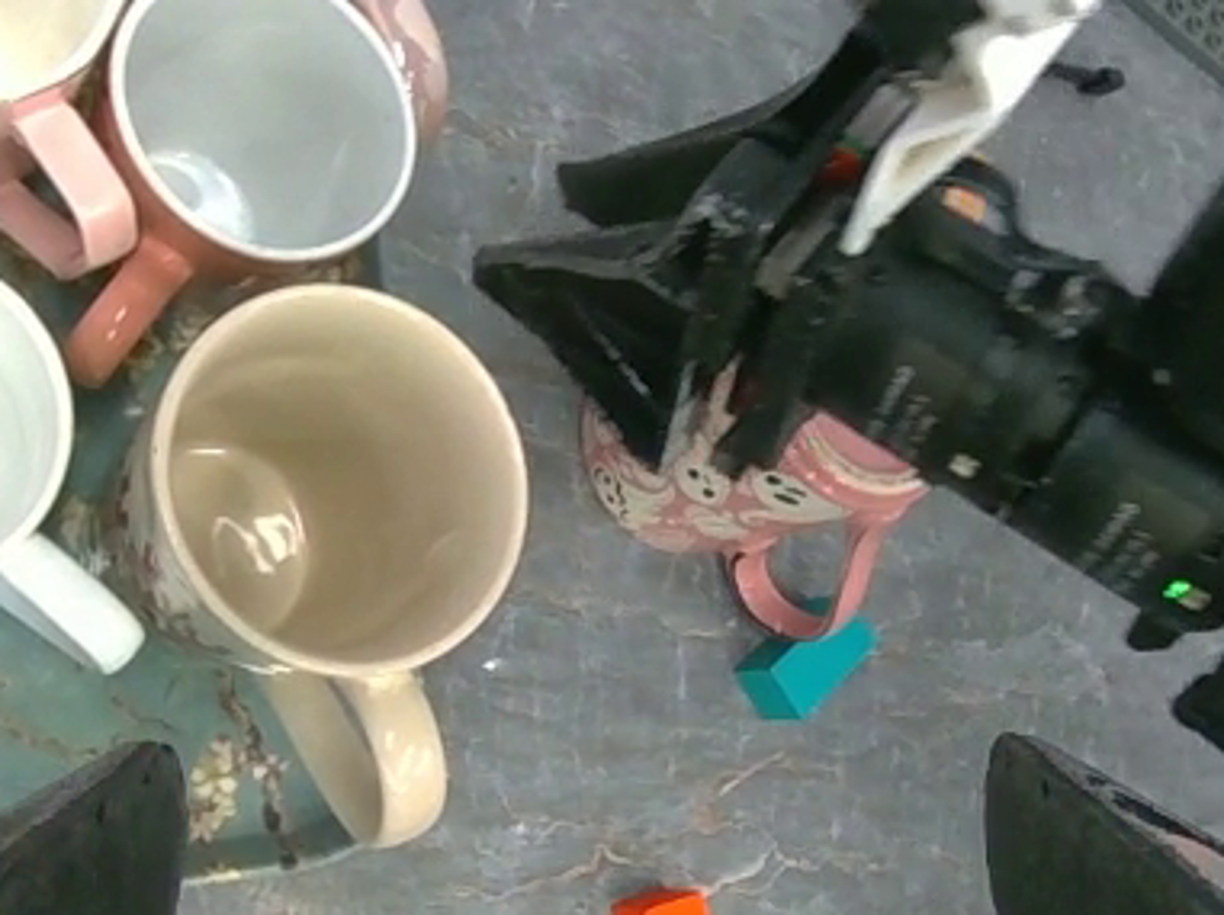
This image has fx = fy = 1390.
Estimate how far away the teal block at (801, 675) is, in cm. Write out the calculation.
Physical size: about 4.7 cm
Opposite edges: (743, 689), (859, 662)
Size in the image = sqrt((859 - 743)^2 + (689 - 662)^2) = 119 px
Depth = focal length * physical size / size in the image = 1390 * 4.7 / 119 = 54.9 cm
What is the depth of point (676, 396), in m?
0.34
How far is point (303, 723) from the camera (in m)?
0.38
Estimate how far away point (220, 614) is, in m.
0.31
